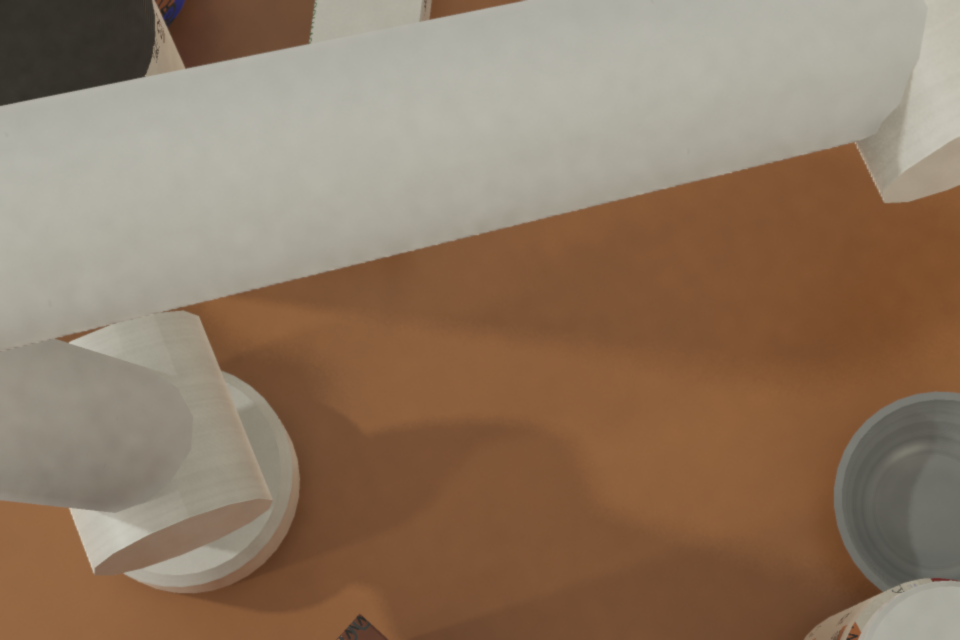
(1) What's the distance from my viewpoint to pixel x=179, y=528?
Solution: 64.1 centimeters
(2) Report the point-to-point distance between pixel x=111, y=501 and pixel x=864, y=506.
Solution: 30.1 centimeters
(3) How far off is pixel x=425, y=478 from pixel x=714, y=111?
Solution: 35.1 centimeters
(4) How far are pixel x=179, y=528 and pixel x=198, y=310 from each other?
Solution: 15.9 centimeters
(5) I want to know how far pixel x=198, y=310 is from the camera.
Solution: 78.2 centimeters
(6) Which is nearer to the camera, would you say: pixel x=864, y=506 or pixel x=111, y=501?
Solution: Pixel x=111, y=501
